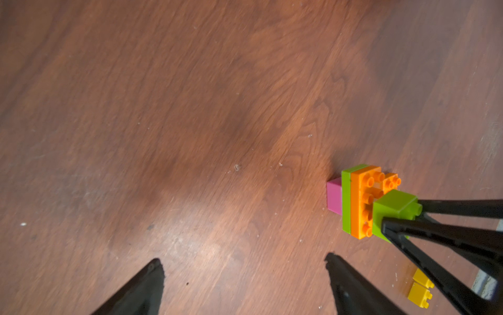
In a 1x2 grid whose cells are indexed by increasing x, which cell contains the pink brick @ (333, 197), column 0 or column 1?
column 1
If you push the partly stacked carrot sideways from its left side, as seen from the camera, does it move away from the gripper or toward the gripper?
away from the gripper
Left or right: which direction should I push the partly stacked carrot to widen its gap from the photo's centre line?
right
